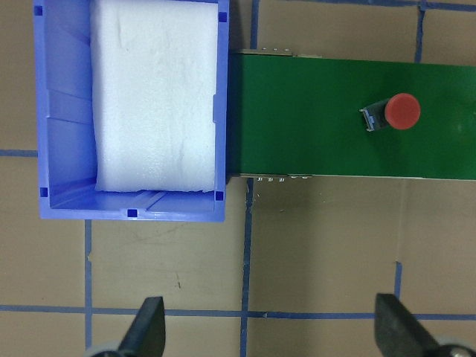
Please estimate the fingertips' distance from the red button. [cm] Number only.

31.8

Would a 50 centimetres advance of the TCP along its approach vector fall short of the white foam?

no

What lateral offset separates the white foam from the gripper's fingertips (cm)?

left 13.0

